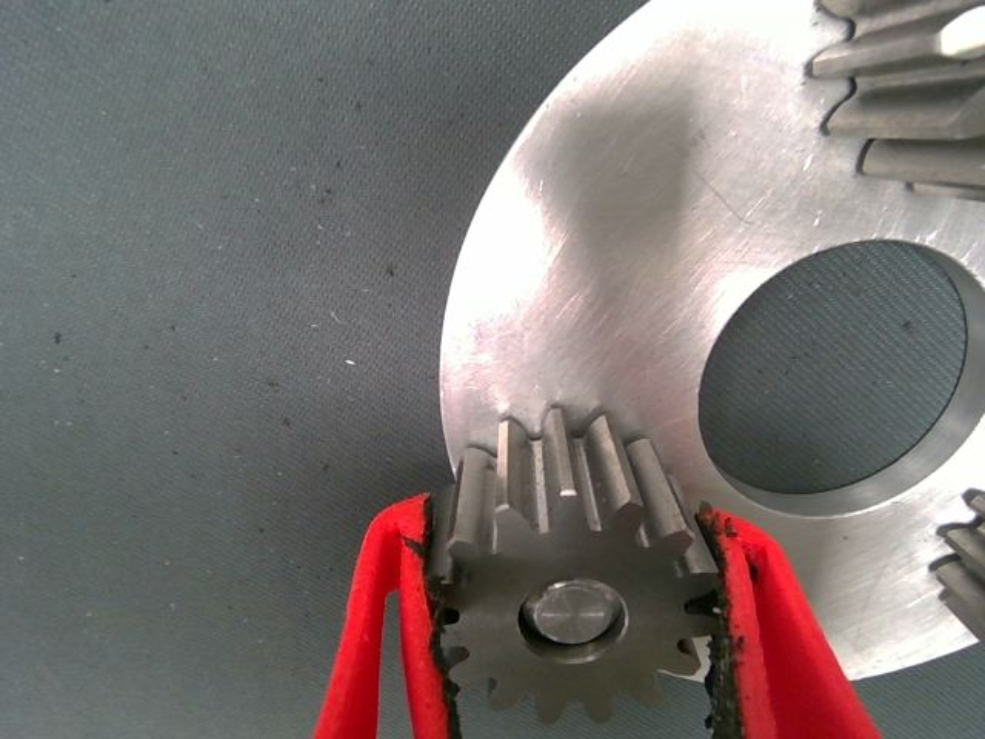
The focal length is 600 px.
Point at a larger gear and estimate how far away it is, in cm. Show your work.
Location: (573, 562)
Endpoints: (434, 569), (713, 561)
Apparent span = √((713 − 434)² + (569 − 561)²) = 279 px
Real span ≈ 3.8 cm
Distance from the camera = focal length × real span ÷ apparent span = 600 × 3.8 ÷ 279 = 8.2 cm
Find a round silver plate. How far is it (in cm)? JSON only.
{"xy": [674, 176], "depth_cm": 9.0}
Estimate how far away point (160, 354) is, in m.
0.106
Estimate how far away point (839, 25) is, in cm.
8.2
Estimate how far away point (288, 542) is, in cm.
12.2
